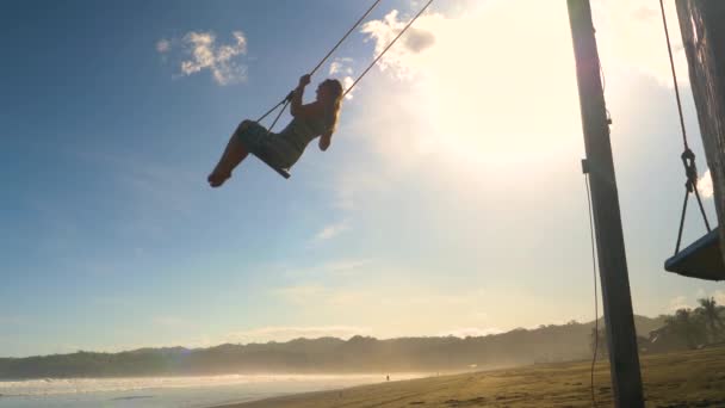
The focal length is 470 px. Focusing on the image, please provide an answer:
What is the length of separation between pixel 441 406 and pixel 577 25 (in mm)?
16805

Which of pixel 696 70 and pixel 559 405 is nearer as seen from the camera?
pixel 696 70

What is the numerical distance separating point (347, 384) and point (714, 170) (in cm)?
6891

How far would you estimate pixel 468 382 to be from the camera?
96.7 ft

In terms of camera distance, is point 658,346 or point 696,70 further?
point 658,346

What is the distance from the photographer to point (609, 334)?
13.2 ft

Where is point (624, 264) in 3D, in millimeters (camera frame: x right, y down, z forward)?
(2222, 511, 4031)

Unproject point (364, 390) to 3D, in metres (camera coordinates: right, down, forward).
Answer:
(0.15, 15.74, 40.06)

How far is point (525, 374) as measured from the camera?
30391mm

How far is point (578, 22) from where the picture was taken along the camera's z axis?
4.61m

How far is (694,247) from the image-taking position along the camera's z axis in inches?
113

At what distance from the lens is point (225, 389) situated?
56.9 metres

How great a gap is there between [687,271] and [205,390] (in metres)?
59.0

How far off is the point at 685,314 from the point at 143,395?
58.6m

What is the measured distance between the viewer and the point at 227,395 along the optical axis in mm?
47531

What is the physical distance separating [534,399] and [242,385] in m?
57.8

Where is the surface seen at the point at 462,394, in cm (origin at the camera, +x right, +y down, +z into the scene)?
(453, 866, 2162)

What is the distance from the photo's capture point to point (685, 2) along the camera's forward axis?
1273 mm

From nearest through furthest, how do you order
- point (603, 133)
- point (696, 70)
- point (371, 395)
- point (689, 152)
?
1. point (696, 70)
2. point (689, 152)
3. point (603, 133)
4. point (371, 395)

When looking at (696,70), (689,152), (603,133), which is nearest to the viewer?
(696,70)

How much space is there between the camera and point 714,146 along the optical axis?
3.87 ft

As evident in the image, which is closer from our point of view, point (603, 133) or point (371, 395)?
point (603, 133)

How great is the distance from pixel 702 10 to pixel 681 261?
2594mm
